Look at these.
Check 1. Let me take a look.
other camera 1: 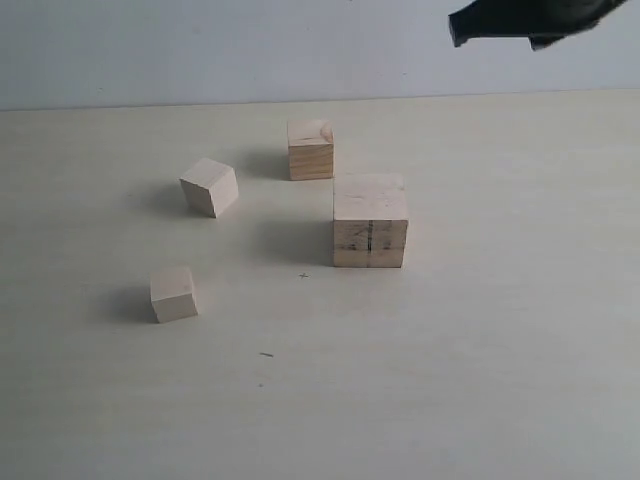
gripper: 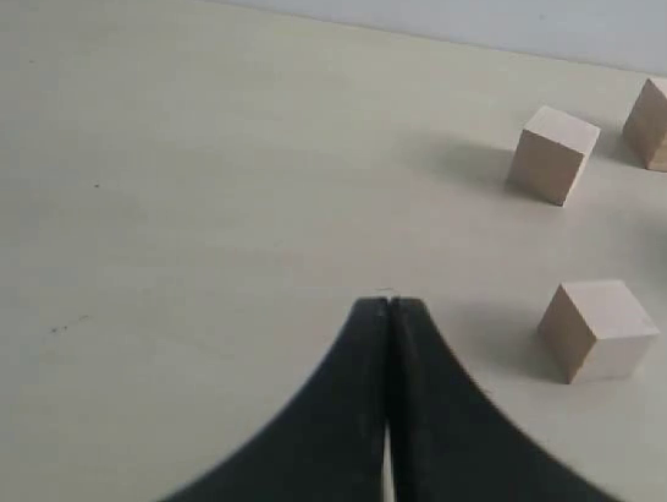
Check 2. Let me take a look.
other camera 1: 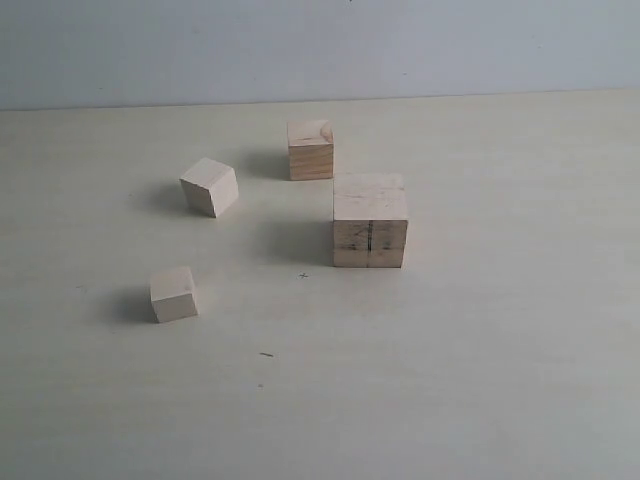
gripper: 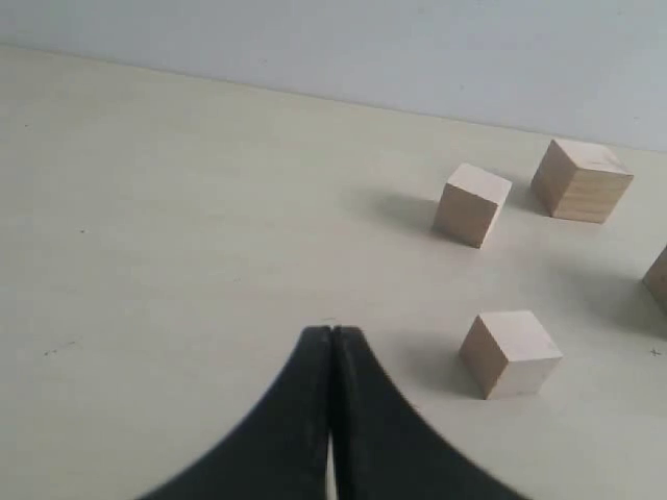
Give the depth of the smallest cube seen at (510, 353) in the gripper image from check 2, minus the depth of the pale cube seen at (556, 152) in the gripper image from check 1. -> -0.13 m
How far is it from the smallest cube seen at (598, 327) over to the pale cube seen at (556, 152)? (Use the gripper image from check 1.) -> About 0.16 m
